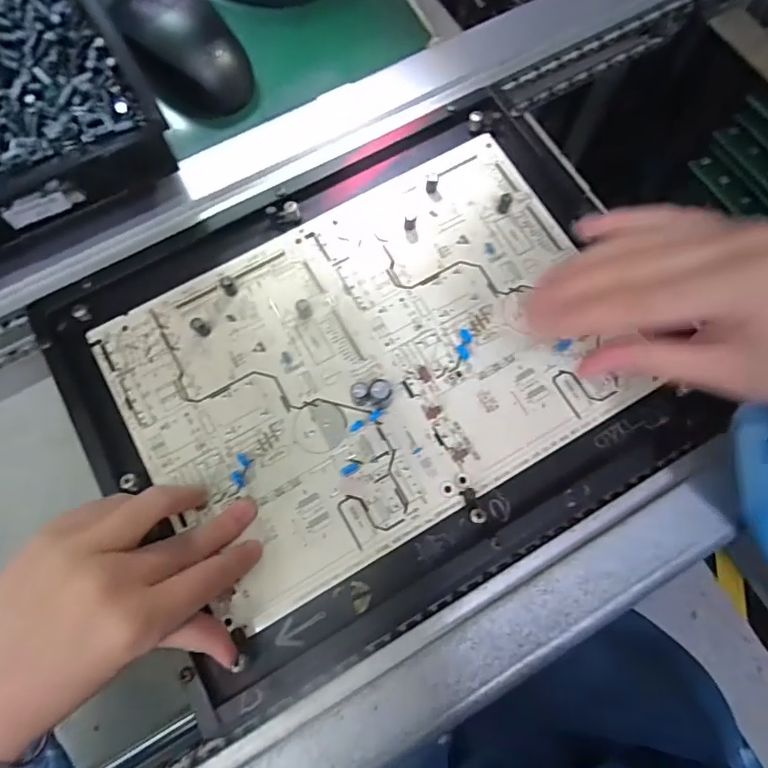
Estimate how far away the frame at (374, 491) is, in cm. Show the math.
Edge pixels: (101, 488), (591, 201)
Actual size ≈ 33.4 cm
Size in the image = √((591 - 101)² + (488 - 201)²) = 568 px
Focal length ≈ 520 px
Depth = focal length · actual size / size in the image = 520 · 33.4 / 568 = 30.6 cm
